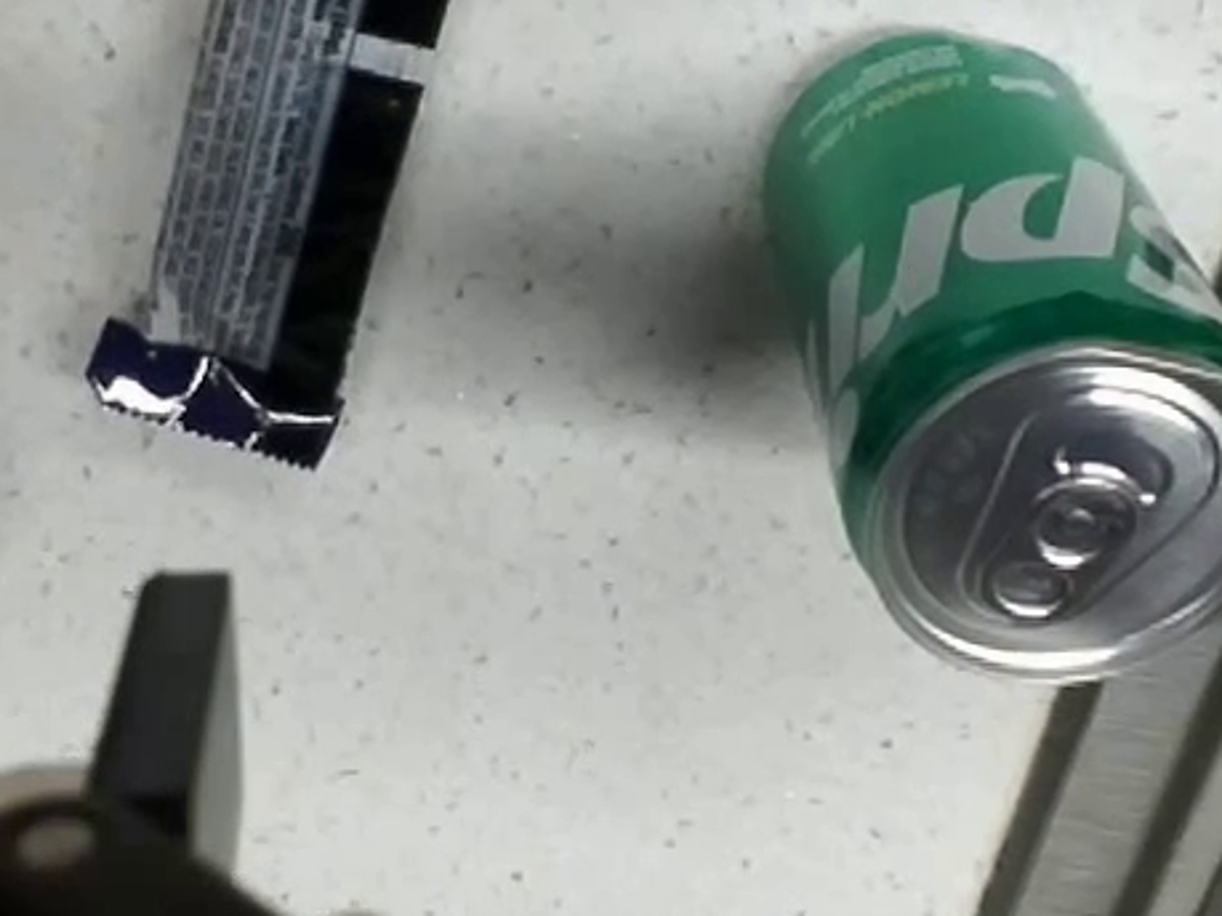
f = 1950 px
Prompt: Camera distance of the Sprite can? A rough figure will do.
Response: approx. 247 millimetres

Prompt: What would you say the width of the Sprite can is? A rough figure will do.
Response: approx. 51 millimetres

